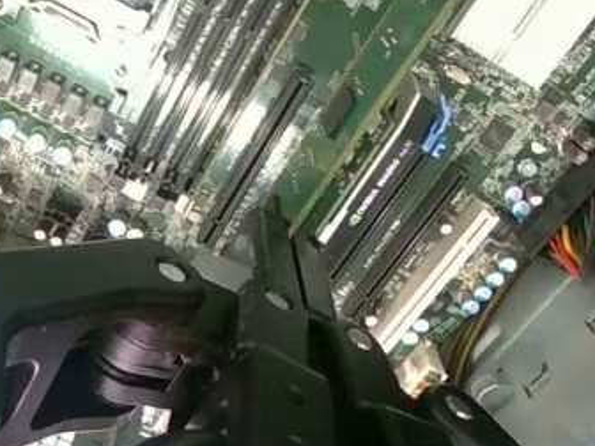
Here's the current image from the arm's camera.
<question>How far away does the spot at (222, 418) sit from the point where this was shot? Give it in millimeters. A rough figure will do.</question>
<answer>92 millimetres.</answer>
<question>At what distance from the camera does the spot at (232, 307) appear? Give it in millimeters. A rough figure will do.</question>
<answer>125 millimetres.</answer>
<question>distance from camera to the spot at (123, 154)? Give it in millimeters. A rough figure will do.</question>
<answer>309 millimetres.</answer>
<question>What's the camera depth reading for the spot at (270, 390)? Give it in millimeters. A rough figure will do.</question>
<answer>93 millimetres.</answer>
<question>How far does the camera sit from the spot at (312, 55)? Give it in millimeters. A rough figure will do.</question>
<answer>300 millimetres.</answer>
<question>Compute the depth of the spot at (401, 243) in camera coordinates. Give it in millimeters. A rough figure will do.</question>
<answer>332 millimetres.</answer>
<question>How far is the spot at (312, 55) located from the spot at (270, 390)? Give it in millimeters. A rough figure will do.</question>
<answer>226 millimetres.</answer>
